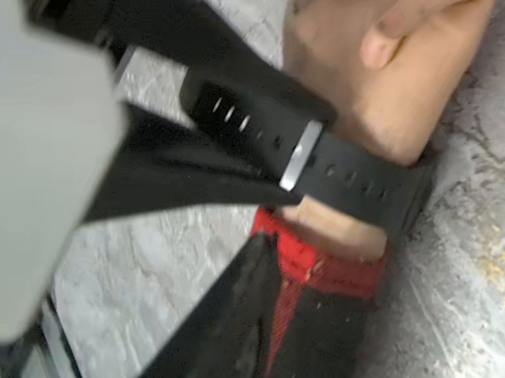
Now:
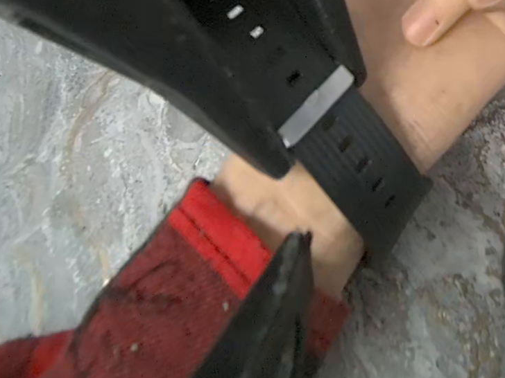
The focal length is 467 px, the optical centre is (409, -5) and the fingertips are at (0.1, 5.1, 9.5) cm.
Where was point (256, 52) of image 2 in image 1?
[250, 135]
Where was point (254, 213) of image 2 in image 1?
[297, 220]
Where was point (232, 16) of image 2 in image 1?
[227, 119]
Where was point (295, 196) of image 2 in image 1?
[317, 207]
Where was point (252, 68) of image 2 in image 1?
[253, 146]
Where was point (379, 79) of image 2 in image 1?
[350, 110]
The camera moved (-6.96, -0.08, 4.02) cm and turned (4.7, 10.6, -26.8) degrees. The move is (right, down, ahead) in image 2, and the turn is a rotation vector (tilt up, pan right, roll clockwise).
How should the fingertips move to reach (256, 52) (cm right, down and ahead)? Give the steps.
Same point in image 1: (250, 135)
Lens distortion: small
Corrected for the turn = (250, 135) rotated by (-4.7, -10.6, 26.8) degrees = (80, 73)
Parallax in x = 80 − 256 = -176 px
Pixels from centre = 80 − 409 = -329 px
Depth = (focal length × move right − pixels from centre × move ahead) / parallax = (467 × (-6.96) − (-329) × 4.02) / (-176) = (-3250.32 − (-1322.58)) / (-176) = -1927.74 / (-176) = 11.0 cm
Right of the camera = (x − centre x) × depth / focal length = (256 − 409) × 11.0 / 467 = -3.6 cm
Down from the camera = (y − centre y) × depth / focal length = (52 − (-5)) × 11.0 / 467 = 1.3 cm
From the fingertips = (right, down, depth) − fingertips = (-3.6, 1.3, 11.0) − (0.1, 5.1, 9.5) = (-3.7, -3.8, 1.5) cm
Between the fingers? no
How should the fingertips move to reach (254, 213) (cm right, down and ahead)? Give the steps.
Same point in image 1: (297, 220)
Lens distortion: small
Corrected for the turn = (297, 220) rotated by (-4.7, -10.6, 26.8) degrees = (82, 183)
Parallax in x = 82 − 254 = -172 px
Pixels from centre = 82 − 409 = -327 px
Depth = (focal length × move right − pixels from centre × move ahead) / parallax = (467 × (-6.96) − (-327) × 4.02) / (-172) = (-3250.32 − (-1314.54)) / (-172) = -1935.78 / (-172) = 11.3 cm
Right of the camera ≈ -3.8 cm
Down from the camera ≈ 4.9 cm
From the fingertips = (right, down, depth) − fingertips = (-3.8, 4.9, 11.3) − (0.1, 5.1, 9.5) = (-3.9, -0.2, 1.8) cm
Between the fingers? no
